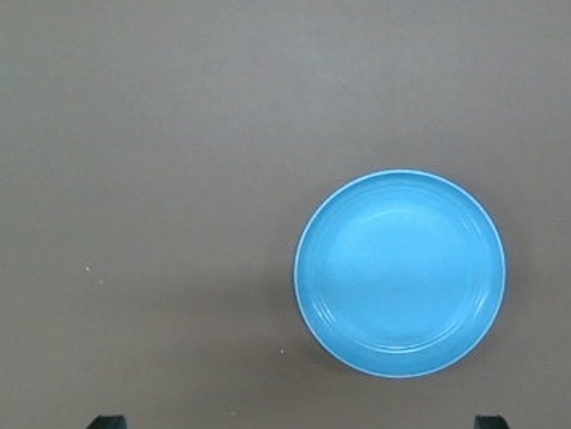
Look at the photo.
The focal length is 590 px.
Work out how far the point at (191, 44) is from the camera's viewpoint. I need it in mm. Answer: 559
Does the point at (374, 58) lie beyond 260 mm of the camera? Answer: yes
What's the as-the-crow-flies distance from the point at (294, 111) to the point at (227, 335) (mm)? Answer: 228
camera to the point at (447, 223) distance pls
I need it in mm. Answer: 548
